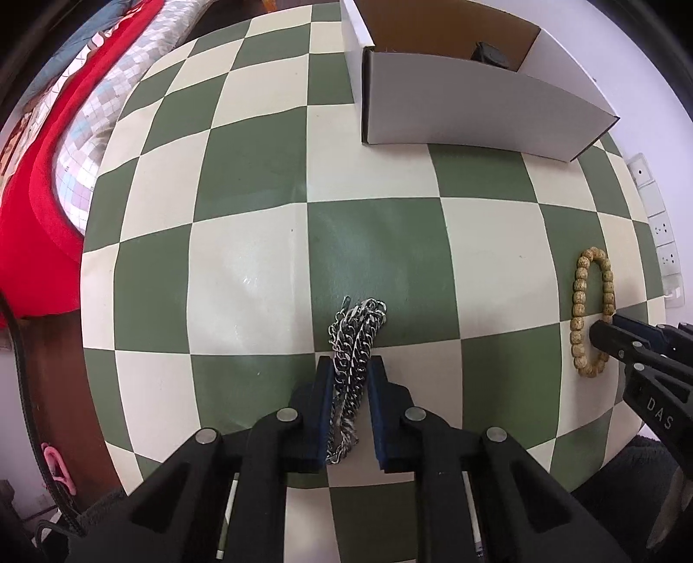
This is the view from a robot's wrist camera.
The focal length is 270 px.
The range from the camera to pixel x=331, y=187 is 139 mm.
The distance between the lens and pixel x=201, y=175 is 143 mm.
Measured from the camera, pixel x=413, y=177 is 139 mm away.
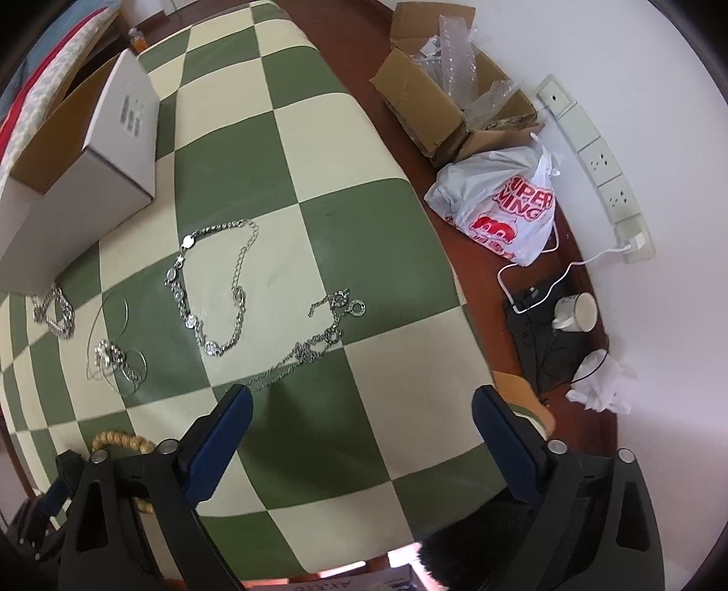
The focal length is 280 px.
The range from the camera to pixel x=389, y=443 is 134 mm.
The distance between the lens and pixel x=124, y=265 is 130 mm.
Measured from the camera, pixel x=538, y=298 is 567 mm away.
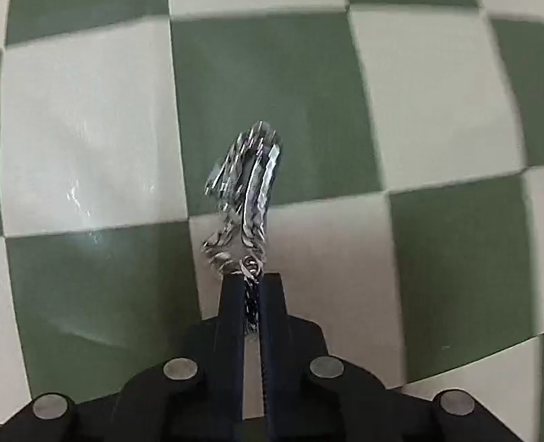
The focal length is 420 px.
The range from the camera to pixel x=215, y=251 is 149 mm.
The distance between the lens and pixel x=151, y=27 is 148 mm.
Measured from the camera, pixel x=319, y=163 is 156 mm away.
